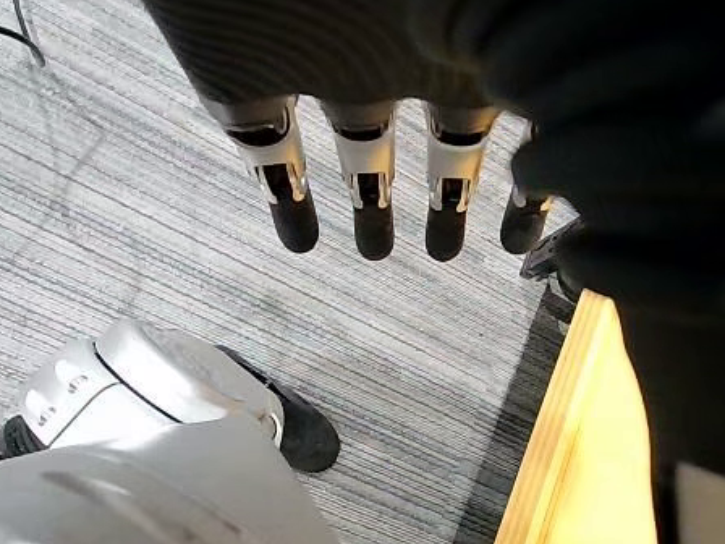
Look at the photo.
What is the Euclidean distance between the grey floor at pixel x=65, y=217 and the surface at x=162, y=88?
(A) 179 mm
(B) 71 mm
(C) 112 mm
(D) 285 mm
A
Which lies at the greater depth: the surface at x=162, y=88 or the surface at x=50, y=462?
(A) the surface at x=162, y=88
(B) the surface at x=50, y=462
A
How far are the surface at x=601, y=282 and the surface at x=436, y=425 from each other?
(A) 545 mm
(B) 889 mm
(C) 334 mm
A
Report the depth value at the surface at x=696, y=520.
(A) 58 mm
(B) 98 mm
A
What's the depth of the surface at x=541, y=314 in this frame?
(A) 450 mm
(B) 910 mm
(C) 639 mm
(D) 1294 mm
C
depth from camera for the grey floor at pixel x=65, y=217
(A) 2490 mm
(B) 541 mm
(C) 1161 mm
B
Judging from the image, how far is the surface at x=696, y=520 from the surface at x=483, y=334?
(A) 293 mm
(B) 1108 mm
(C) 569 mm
C
